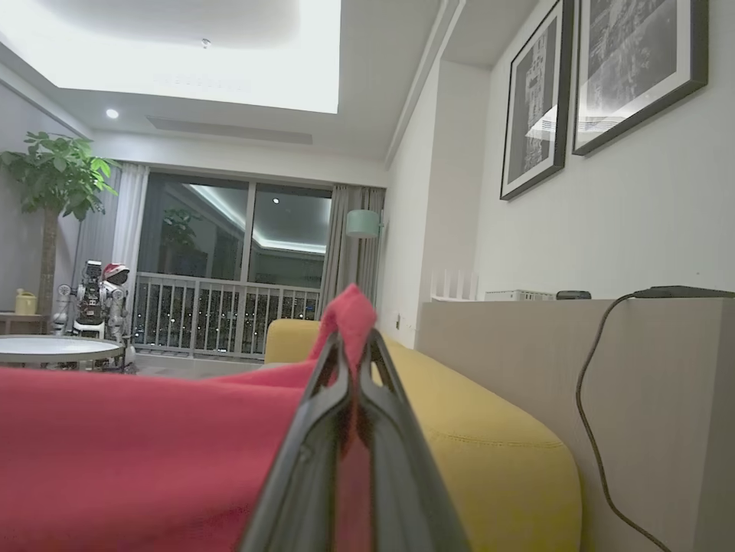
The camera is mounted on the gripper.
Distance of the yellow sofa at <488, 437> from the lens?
21.6 in
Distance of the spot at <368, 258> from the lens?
134.0 in
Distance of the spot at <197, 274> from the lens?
137.3 in
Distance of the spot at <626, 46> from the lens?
37.4 in
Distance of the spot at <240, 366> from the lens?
134.4 in
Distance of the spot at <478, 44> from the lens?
71.4 in
